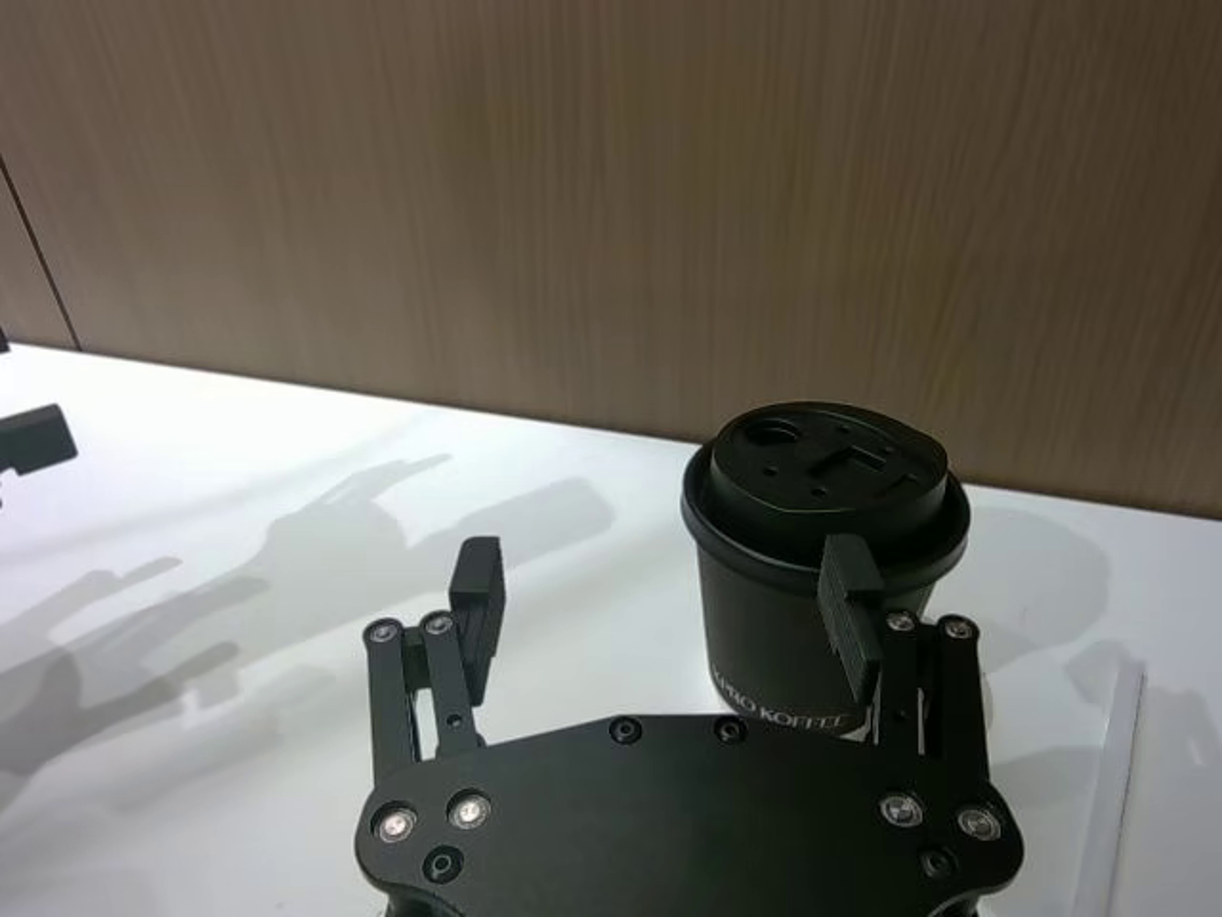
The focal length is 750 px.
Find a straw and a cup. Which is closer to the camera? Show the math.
Straw: pixel (1123, 759), depth ~ 26.4 cm
Cup: pixel (776, 593), depth ~ 21.7 cm
Comparison: 21.7 < 26.4
Closer to the camera: cup
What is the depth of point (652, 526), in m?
0.399
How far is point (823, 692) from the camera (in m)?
0.239
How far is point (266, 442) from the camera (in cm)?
47.6
